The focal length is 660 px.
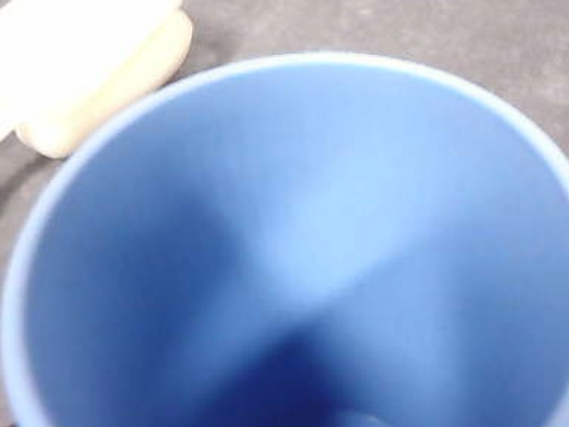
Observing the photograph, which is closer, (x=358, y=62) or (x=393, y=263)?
(x=358, y=62)

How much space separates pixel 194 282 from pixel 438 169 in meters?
0.049

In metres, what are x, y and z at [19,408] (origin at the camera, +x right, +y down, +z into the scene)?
(-0.030, 0.022, 0.076)

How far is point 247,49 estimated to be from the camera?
0.933ft

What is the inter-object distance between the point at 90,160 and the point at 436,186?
0.056m

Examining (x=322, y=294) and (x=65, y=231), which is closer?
(x=65, y=231)

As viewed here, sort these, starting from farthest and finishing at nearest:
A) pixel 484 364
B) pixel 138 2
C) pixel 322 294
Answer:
pixel 138 2 > pixel 322 294 > pixel 484 364

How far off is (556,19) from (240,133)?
218mm

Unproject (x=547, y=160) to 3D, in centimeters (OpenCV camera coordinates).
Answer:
(3.6, -0.7, 8.9)

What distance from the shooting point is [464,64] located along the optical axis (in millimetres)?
267

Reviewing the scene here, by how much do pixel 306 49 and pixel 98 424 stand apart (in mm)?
215

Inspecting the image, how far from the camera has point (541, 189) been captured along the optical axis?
9.2 centimetres

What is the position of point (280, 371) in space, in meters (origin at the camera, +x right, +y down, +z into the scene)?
(-0.001, 0.037, 0.154)

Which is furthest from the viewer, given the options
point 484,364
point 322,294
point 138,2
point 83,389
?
point 138,2

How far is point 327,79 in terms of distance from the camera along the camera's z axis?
0.355 ft

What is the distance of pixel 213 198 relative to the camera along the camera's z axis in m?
0.118

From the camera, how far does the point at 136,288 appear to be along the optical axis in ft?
0.367

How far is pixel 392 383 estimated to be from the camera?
152mm

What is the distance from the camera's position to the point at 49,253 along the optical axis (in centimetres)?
9.2

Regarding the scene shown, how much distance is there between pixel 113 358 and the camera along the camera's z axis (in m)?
0.105

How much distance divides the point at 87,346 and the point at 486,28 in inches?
9.27

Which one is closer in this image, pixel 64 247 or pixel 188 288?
pixel 64 247

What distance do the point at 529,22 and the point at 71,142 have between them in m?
0.191
